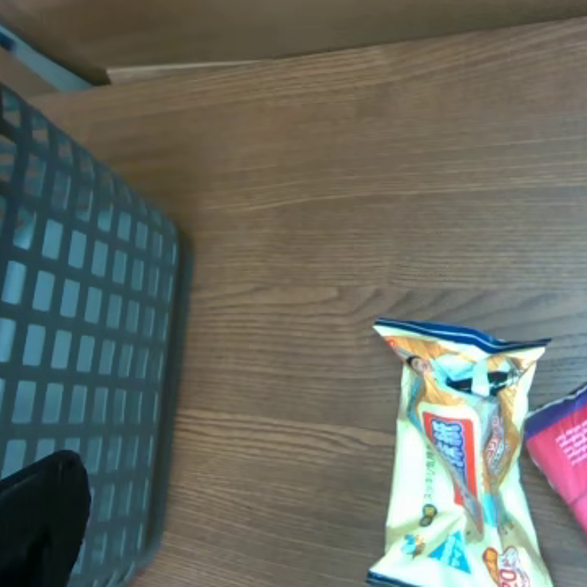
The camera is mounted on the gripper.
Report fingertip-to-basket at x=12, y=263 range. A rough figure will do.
32 cm away.
